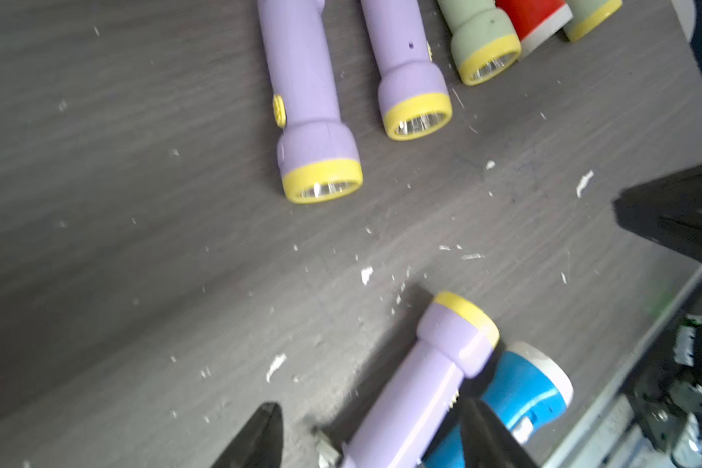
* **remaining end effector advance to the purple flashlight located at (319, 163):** 109 mm
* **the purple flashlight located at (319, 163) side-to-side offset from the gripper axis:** left by 25 mm
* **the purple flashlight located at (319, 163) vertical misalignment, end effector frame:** up by 38 mm
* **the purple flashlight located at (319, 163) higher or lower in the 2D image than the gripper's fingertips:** higher
